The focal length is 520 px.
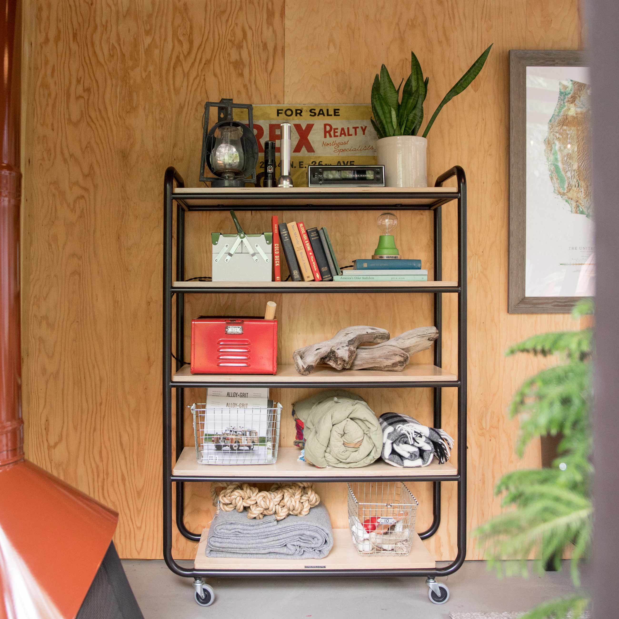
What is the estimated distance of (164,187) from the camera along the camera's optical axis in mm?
1887

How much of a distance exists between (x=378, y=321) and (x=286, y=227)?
60cm

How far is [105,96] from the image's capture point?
7.32 ft

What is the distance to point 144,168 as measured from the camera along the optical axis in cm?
225

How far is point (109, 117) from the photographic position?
224cm

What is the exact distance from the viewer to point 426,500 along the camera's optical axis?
2.30 m

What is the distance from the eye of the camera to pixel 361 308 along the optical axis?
2260mm

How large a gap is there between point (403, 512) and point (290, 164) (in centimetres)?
152

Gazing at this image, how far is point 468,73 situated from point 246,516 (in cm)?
188

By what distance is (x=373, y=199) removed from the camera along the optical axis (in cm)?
211

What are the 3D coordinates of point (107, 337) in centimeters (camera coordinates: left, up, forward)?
(87, -12, 225)

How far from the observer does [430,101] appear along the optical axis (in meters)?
2.25

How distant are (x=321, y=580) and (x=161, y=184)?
176 centimetres

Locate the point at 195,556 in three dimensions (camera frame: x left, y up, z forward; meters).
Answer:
(0.48, -1.03, 2.19)

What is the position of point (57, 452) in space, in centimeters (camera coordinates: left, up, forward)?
(109, -62, 226)

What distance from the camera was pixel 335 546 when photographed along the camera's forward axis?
6.80 feet

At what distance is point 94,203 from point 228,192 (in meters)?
0.70

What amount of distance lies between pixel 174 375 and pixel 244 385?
259mm
